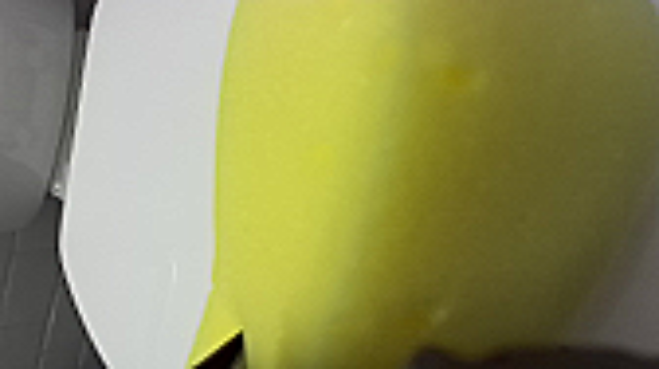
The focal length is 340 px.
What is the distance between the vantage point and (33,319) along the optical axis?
0.663 meters

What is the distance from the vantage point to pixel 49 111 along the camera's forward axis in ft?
1.089

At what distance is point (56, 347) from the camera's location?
71.9cm

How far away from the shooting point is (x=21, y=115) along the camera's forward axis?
1.052 ft

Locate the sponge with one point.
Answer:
(421, 186)

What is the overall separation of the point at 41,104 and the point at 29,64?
1.41 inches

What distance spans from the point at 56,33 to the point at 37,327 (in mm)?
634

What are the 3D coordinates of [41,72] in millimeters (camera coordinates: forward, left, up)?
(323, 265, 109)

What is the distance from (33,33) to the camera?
1.032 ft

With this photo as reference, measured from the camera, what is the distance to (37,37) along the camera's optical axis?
317mm

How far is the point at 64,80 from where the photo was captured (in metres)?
0.335

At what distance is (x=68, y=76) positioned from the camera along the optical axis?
33.6cm

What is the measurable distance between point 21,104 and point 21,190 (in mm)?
84

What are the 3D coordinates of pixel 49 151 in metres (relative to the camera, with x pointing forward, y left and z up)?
(0.338, 0.269, 0.036)

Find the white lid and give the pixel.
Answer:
(147,178)
